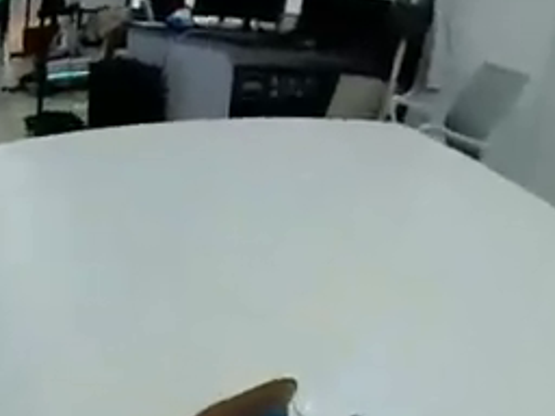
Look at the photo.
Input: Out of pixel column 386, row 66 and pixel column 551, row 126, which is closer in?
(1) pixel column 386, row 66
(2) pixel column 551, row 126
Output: 2
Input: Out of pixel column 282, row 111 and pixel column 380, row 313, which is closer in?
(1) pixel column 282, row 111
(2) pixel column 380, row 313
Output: 2
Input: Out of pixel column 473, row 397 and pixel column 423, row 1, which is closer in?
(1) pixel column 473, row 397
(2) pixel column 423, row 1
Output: 1
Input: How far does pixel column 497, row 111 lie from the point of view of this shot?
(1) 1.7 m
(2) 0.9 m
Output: 1
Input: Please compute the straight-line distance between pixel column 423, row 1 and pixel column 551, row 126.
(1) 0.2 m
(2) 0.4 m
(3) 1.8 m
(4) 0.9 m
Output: 4
